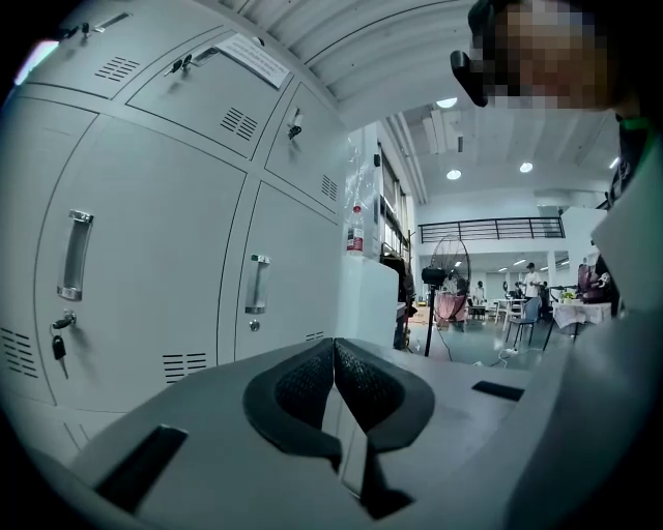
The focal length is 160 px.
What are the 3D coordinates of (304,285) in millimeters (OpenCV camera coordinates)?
(-64, 50, 366)

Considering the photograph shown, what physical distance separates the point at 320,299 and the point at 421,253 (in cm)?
636.8

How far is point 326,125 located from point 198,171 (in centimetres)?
47.1

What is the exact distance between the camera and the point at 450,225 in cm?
508.6

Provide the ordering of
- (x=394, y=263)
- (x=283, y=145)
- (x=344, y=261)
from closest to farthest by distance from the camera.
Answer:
(x=283, y=145) < (x=344, y=261) < (x=394, y=263)

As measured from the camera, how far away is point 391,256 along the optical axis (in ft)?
6.84

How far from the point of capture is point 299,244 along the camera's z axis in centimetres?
35.8

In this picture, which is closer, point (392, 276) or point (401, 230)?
point (392, 276)

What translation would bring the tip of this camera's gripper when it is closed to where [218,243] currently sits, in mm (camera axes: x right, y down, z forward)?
(-188, -86, 107)

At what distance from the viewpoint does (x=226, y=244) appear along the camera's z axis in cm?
22.8

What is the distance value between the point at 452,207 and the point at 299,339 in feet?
23.26

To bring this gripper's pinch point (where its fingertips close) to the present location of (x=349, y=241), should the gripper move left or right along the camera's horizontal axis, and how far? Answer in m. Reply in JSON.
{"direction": "right", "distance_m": 0.063}

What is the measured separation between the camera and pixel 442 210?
521.9 cm

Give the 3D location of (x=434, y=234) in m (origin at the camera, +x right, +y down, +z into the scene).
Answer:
(4.022, -1.161, 5.412)

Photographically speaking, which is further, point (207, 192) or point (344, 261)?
point (344, 261)

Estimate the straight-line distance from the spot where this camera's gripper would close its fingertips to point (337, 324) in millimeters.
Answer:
411

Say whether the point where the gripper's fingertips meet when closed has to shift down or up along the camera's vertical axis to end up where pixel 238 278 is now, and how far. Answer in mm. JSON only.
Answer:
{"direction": "up", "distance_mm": 28}

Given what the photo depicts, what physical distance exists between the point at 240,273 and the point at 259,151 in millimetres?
250

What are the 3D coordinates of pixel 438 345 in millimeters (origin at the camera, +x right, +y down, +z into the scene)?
(2170, 1642, 2596)

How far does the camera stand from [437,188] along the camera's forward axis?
5081 mm

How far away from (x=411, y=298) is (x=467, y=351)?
1992 mm

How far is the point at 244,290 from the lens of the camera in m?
0.25

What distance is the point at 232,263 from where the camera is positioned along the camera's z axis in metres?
0.24

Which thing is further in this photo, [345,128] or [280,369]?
[345,128]

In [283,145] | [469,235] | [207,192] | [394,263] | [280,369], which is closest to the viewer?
[280,369]

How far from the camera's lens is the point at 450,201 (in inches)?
199.52

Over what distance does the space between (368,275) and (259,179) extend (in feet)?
1.36
